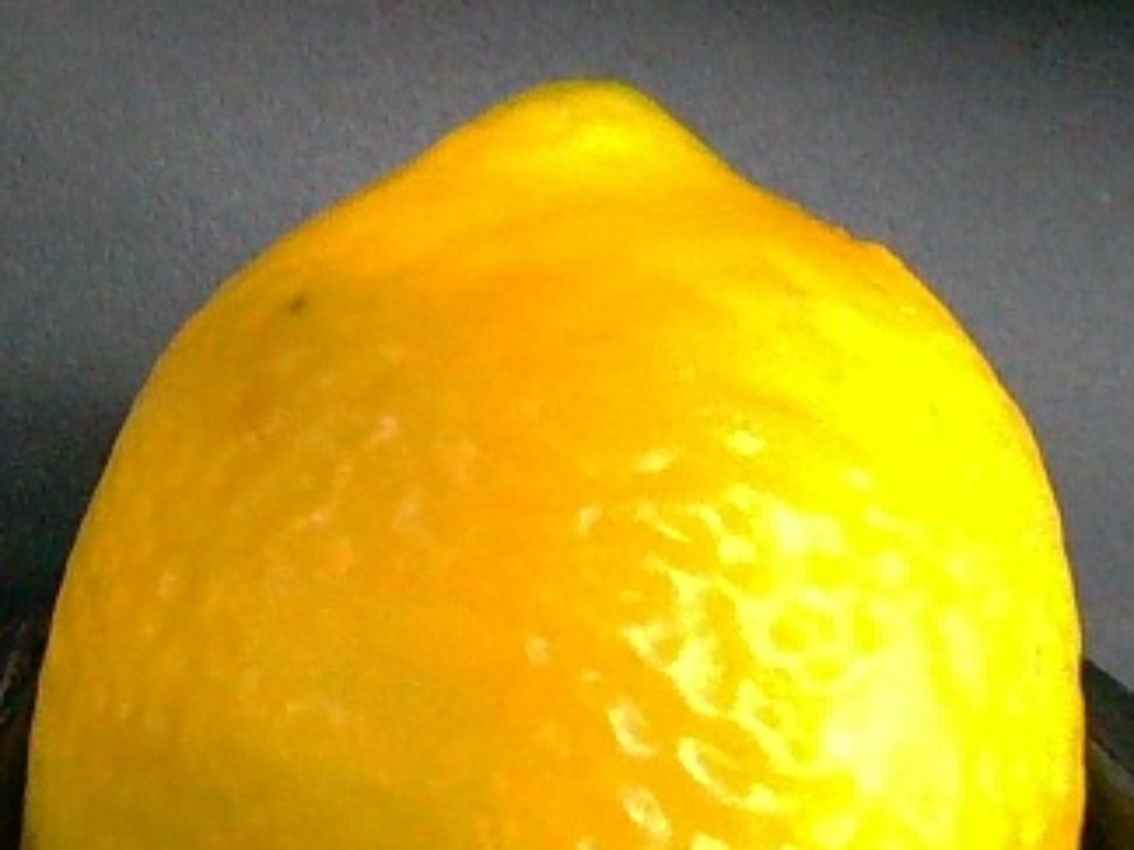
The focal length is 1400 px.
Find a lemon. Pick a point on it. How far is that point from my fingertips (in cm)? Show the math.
Where the fingertips would meet: pixel (502, 662), depth ≈ 10.0 cm
Lemon: pixel (558, 750), depth ≈ 6.1 cm
Forward = object depth - fingertip depth = 6.1 - 10.0 = -3.9 cm
Right of the fingertips ≈ -0.1 cm
Down from the fingertips ≈ -0.5 cm
Straight-line distance = √(forward² + right² + down²) = √((-3.9)² + (-0.1)² + (-0.5)²) = 3.9 cm
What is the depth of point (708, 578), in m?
0.062
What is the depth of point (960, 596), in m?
0.066
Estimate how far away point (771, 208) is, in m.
0.078
